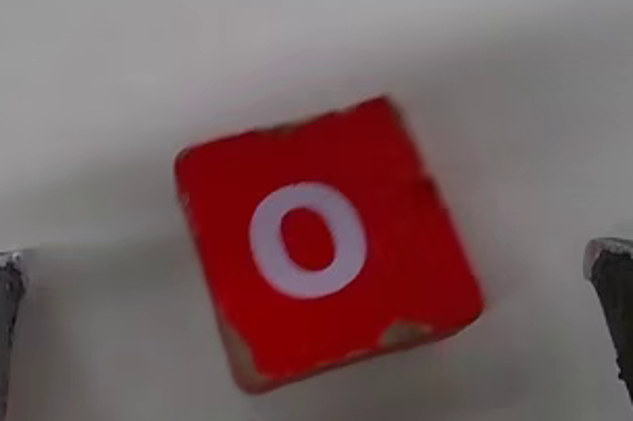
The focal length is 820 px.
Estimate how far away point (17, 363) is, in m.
0.100
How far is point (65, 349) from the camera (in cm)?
10.1
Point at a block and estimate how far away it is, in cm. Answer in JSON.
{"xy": [321, 244], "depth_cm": 9.7}
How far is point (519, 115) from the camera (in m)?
0.113
